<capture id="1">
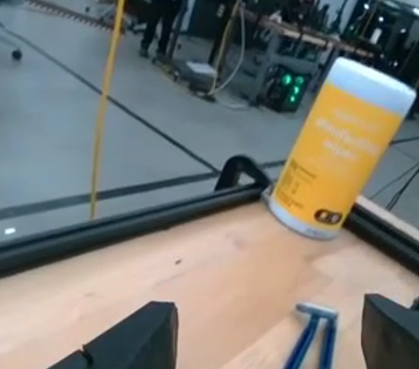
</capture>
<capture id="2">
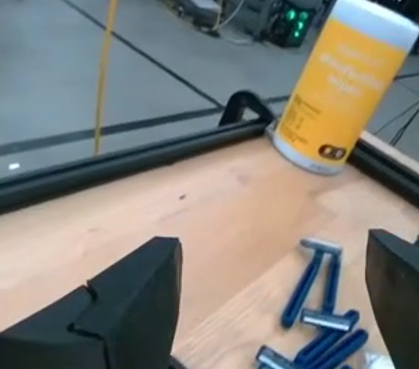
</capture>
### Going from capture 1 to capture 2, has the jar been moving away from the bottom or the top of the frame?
the bottom

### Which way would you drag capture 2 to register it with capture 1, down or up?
down

